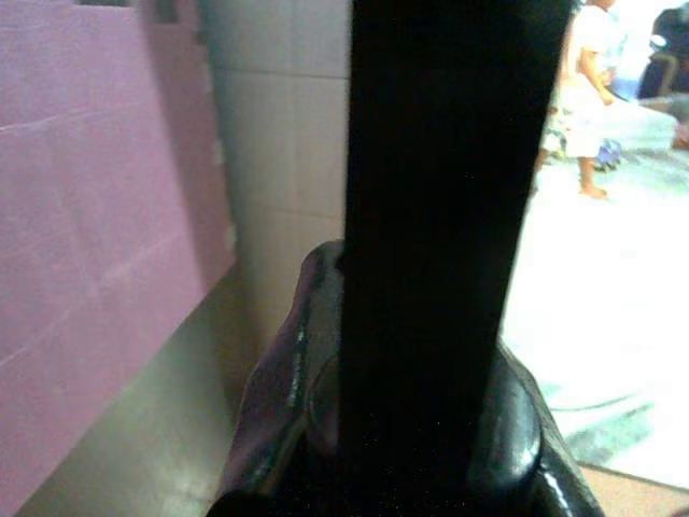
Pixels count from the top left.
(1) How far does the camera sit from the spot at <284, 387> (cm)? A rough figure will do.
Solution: 6 cm
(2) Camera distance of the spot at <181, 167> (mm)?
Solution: 572 mm
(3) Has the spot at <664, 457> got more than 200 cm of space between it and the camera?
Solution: no
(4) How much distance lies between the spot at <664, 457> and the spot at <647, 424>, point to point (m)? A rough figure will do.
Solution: 0.08 m
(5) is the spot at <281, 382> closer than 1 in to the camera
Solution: no
